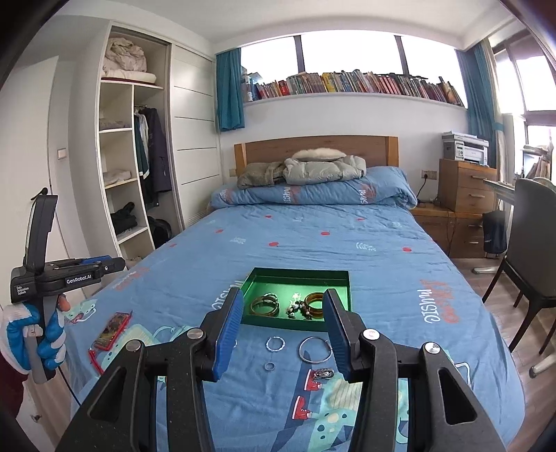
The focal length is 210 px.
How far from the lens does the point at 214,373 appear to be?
61 millimetres

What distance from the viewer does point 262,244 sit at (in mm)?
931

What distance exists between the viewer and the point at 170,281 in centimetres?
68.4

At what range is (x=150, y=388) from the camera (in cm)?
5.1

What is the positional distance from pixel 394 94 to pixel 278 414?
225.3 cm

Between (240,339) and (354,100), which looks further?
(354,100)

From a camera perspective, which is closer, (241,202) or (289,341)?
(289,341)

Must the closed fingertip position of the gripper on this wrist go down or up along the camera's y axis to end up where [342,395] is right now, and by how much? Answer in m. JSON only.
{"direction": "down", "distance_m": 0.242}

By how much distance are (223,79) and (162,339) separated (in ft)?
7.647

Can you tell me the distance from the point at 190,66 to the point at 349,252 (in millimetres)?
2112

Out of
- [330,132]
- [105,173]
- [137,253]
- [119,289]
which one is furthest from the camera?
[330,132]

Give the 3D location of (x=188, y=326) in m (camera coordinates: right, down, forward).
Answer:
(-0.243, 0.229, 0.480)

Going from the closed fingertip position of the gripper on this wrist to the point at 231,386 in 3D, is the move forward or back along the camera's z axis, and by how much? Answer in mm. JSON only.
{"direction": "forward", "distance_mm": 202}

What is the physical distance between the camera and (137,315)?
1.698ft

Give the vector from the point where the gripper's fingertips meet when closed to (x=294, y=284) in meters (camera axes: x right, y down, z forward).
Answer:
(0.033, 0.104, 0.500)

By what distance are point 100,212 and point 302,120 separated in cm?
180.1

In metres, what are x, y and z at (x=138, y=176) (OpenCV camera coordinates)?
(-1.040, -0.434, 1.243)

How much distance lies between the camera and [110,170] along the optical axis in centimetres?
122.1

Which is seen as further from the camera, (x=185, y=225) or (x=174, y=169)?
(x=185, y=225)

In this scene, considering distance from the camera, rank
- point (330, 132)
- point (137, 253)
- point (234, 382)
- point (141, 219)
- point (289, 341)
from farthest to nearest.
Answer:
point (330, 132) > point (137, 253) > point (141, 219) > point (289, 341) > point (234, 382)

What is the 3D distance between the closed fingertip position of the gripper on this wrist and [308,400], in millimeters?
301

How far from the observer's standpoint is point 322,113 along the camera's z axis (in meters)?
1.715

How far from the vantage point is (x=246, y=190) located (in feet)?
5.276

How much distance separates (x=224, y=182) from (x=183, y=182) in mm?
652

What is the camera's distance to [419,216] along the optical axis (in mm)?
1457

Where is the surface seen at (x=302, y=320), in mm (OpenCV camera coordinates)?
(43, 183, 443)

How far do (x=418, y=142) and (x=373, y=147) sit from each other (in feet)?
1.591
